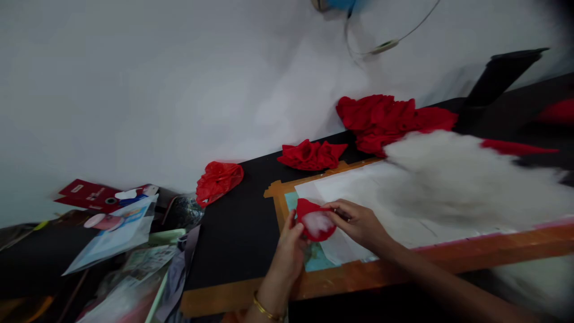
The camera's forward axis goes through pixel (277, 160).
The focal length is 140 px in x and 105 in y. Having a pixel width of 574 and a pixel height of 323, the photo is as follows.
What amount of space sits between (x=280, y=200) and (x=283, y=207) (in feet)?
0.119

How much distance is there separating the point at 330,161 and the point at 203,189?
549mm

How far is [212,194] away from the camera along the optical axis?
1.908 ft

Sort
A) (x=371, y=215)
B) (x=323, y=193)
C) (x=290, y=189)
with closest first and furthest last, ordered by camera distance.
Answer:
1. (x=371, y=215)
2. (x=323, y=193)
3. (x=290, y=189)

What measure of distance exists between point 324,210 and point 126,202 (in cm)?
97.2

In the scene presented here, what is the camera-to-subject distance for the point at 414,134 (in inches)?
15.64

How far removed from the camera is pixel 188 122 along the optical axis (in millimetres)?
631

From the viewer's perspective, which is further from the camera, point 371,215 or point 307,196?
point 307,196

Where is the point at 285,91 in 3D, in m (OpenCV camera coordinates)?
(0.026, -0.313, 0.479)

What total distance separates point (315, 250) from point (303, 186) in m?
0.225

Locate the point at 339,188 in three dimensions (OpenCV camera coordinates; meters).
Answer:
(0.188, 0.112, 0.428)

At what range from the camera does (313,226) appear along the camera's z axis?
29.0 centimetres

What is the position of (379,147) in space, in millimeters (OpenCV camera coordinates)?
(315, -56, 436)

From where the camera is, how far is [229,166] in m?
0.633

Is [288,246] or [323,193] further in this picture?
[323,193]

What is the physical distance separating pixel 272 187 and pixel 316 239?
274 mm

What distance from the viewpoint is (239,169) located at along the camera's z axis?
635 mm

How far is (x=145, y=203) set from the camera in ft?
2.261

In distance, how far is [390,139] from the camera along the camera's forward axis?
1.401ft

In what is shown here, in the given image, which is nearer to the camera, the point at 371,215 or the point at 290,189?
the point at 371,215

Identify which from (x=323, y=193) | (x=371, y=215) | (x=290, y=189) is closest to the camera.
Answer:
(x=371, y=215)

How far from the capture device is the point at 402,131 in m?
0.438

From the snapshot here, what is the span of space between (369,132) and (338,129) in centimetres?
15.6
